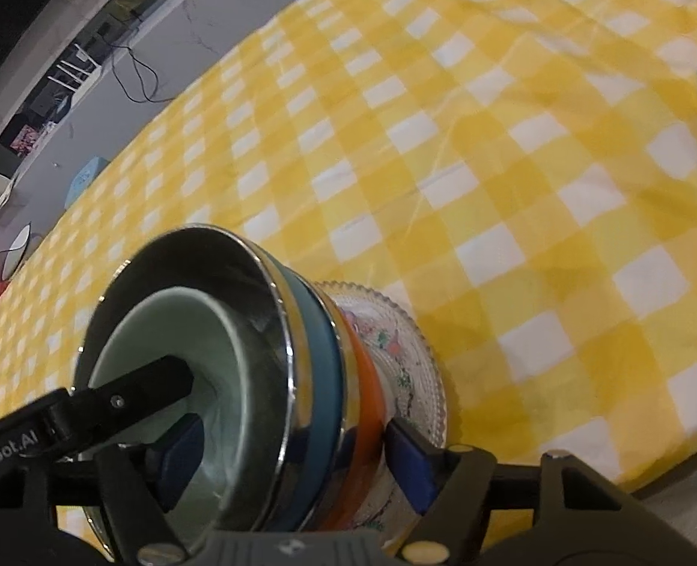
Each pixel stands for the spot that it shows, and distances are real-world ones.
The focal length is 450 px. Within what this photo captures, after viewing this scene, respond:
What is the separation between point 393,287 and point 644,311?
13.3cm

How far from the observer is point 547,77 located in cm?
25.0

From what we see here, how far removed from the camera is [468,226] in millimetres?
239

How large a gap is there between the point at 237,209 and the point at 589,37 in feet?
0.990

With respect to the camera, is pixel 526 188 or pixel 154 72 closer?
pixel 526 188

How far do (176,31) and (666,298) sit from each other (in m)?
1.712

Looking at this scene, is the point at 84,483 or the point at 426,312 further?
the point at 426,312

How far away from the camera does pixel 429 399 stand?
19.2 cm

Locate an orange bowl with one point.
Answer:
(363, 393)

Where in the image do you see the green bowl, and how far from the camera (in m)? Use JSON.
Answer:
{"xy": [182, 346], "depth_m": 0.150}

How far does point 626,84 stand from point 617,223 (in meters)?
0.102

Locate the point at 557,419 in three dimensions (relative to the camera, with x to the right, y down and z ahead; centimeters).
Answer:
(9.2, 5.7, 17.5)

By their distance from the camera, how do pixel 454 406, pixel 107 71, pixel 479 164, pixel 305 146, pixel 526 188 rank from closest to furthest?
1. pixel 454 406
2. pixel 526 188
3. pixel 479 164
4. pixel 305 146
5. pixel 107 71

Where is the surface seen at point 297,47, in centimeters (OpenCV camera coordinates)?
(-4.8, -25.0, 42.9)

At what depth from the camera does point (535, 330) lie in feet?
0.646

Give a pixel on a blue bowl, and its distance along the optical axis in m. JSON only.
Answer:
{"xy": [324, 370], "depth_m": 0.116}

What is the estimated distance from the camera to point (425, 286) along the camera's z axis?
238mm

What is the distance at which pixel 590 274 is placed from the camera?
0.633ft

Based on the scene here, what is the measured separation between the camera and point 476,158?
0.837ft

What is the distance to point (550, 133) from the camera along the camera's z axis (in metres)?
0.234
